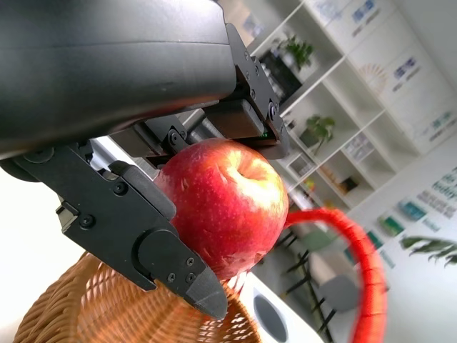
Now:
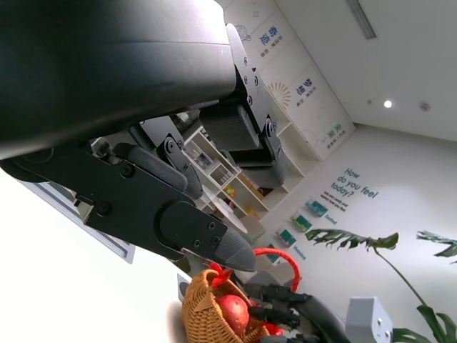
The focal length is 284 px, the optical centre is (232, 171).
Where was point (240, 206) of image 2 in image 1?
[319, 202]
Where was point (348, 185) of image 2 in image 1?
[456, 187]
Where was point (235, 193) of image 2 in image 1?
[314, 186]
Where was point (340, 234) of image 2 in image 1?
[449, 246]
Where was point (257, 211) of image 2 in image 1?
[337, 208]
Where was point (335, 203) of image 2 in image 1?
[437, 206]
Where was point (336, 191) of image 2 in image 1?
[439, 192]
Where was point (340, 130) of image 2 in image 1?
[449, 120]
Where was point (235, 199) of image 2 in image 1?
[314, 193]
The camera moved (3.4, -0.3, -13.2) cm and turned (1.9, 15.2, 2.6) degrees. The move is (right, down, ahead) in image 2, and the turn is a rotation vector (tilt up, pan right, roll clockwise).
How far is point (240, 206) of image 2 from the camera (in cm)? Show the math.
Match in image 1: (319, 202)
Lens distortion: small
Corrected for the turn = (319, 202) rotated by (-1.9, -15.2, -2.6) degrees = (243, 208)
Shift in x = 243 - 240 = 3 px, too small to triangulate
Estimated depth ≈ 409.8 cm
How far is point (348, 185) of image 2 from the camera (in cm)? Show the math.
Match in image 1: (456, 187)
Lens distortion: small
Corrected for the turn = (456, 187) rotated by (-1.9, -15.2, -2.6) degrees = (354, 186)
Shift in x = 354 - 348 = 6 px, too small to triangulate
Estimated depth ≈ 346.0 cm
